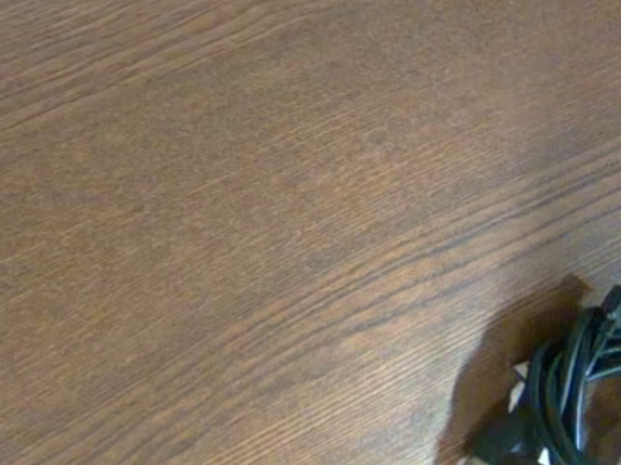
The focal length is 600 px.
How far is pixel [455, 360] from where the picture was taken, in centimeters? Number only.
31.0
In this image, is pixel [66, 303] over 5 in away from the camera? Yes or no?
Yes.
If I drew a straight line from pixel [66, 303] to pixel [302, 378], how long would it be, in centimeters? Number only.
11.8
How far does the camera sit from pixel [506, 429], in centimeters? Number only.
29.6
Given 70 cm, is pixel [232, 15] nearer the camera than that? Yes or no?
Yes.
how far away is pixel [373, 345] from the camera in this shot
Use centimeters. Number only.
30.0
